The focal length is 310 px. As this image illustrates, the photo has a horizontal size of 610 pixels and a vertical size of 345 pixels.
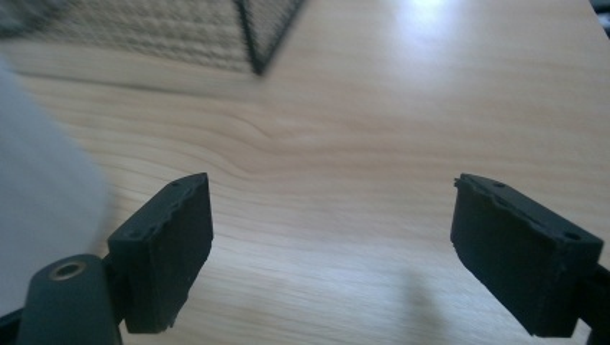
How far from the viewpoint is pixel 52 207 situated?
117 millimetres

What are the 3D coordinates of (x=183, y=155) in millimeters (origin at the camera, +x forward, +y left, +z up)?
(171, 66, 10)

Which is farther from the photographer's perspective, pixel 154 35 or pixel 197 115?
pixel 154 35

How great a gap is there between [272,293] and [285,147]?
0.250ft

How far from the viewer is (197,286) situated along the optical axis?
0.129 meters

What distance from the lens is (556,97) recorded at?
17.4 centimetres

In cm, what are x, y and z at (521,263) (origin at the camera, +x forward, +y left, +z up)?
(6.9, -4.8, -2.0)

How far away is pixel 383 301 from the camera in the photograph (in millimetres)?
121

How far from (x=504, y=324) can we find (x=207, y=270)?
0.116 meters

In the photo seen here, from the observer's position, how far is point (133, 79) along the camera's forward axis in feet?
0.707

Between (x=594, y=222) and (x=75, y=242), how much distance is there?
0.219 meters

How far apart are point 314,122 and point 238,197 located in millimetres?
61

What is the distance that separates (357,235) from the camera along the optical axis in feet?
0.449

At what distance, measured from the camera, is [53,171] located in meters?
0.118

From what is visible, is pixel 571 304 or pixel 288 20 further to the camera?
pixel 288 20

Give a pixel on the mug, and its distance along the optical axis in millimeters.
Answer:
(43,187), 113 millimeters

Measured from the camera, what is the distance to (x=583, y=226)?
0.131 metres

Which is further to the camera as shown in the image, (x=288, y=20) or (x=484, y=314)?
(x=288, y=20)
